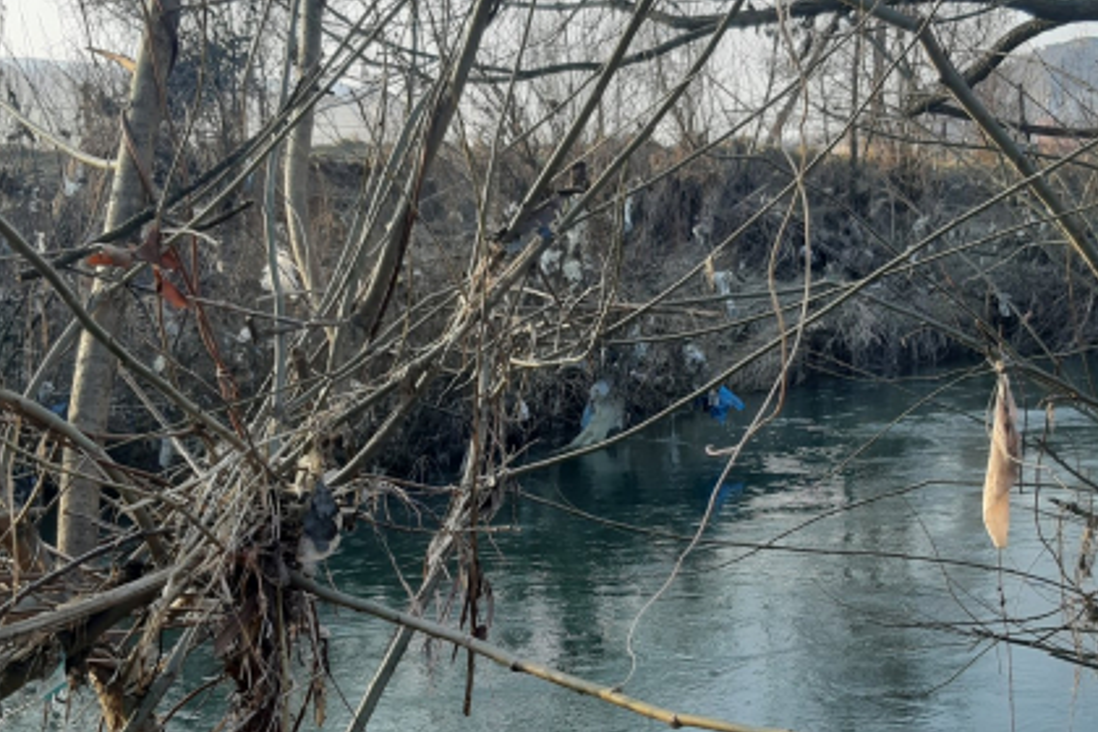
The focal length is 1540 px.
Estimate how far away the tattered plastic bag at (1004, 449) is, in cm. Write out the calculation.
Opposite edges: (1008, 376), (991, 543)
Real span ≈ 19.5 cm
Span in the image = √((1008 − 991)² + (543 − 376)²) = 168 px
Distance = focal length × real span / span in the image = 1540 × 19.5 / 168 = 178.8 cm
